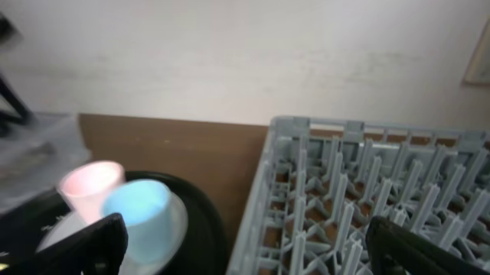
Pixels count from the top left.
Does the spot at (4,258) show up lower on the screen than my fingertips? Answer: yes
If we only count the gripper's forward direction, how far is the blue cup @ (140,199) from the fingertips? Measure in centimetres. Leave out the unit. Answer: 19.2
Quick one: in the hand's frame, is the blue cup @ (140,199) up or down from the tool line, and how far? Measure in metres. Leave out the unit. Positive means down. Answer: 0.142
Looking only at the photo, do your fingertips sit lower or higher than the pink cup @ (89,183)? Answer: lower
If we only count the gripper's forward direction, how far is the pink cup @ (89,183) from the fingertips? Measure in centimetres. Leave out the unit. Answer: 21.5
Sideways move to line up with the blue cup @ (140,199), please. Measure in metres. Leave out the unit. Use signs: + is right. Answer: -0.138
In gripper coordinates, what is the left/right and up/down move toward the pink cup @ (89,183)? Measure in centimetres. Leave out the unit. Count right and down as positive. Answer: -21.8, 13.3
